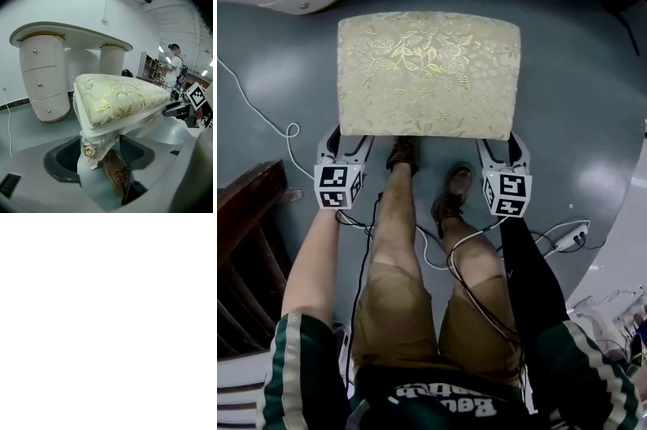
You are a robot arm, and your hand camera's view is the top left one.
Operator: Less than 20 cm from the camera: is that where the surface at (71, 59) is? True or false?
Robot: False.
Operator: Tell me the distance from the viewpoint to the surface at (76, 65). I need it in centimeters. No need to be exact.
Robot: 53 cm.
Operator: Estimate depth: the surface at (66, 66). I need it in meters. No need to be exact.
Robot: 0.50 m.
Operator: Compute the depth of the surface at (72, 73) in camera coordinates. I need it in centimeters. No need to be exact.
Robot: 56 cm.
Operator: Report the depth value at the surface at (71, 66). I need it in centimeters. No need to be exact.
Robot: 52 cm.
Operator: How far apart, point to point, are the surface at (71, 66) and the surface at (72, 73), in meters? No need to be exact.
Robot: 0.07 m.
